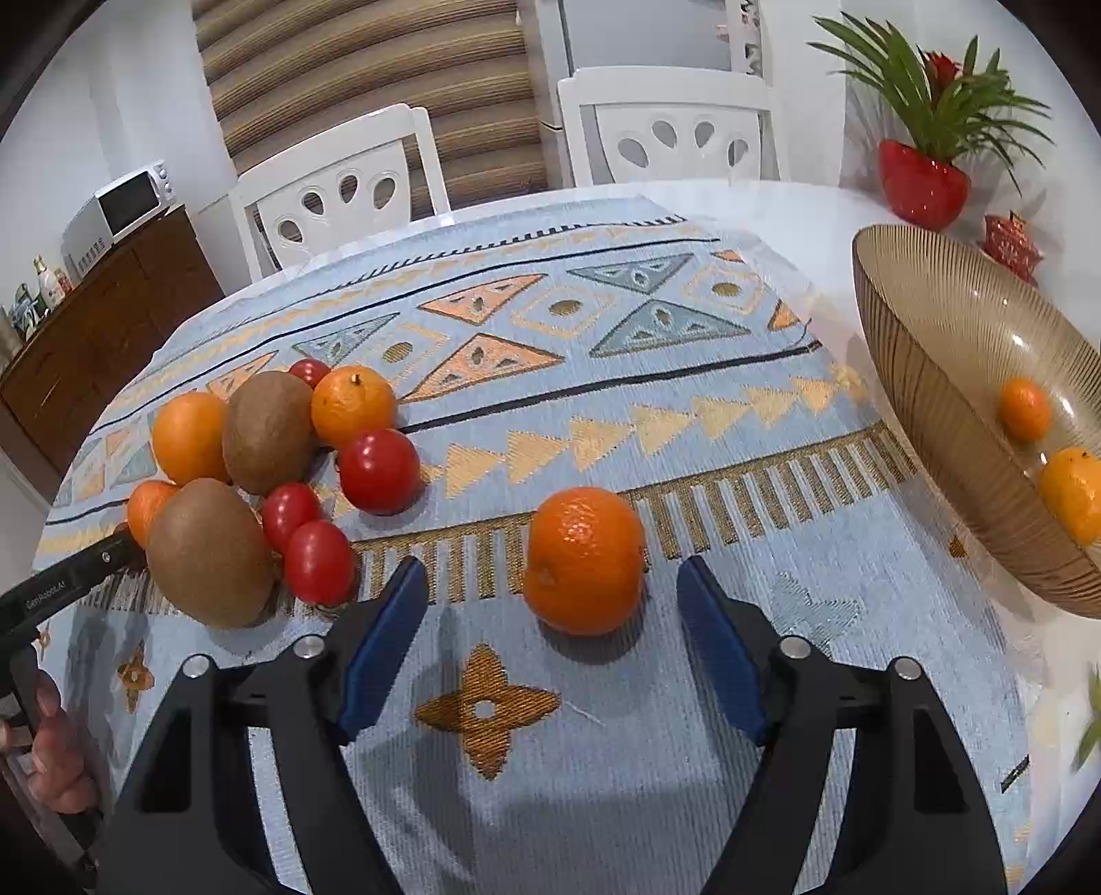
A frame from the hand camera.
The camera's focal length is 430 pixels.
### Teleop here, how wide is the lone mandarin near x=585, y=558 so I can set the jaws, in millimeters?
30

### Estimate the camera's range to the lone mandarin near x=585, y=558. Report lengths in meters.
0.101

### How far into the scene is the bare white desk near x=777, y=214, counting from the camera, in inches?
13.9

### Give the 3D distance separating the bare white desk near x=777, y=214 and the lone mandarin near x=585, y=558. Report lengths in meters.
0.442

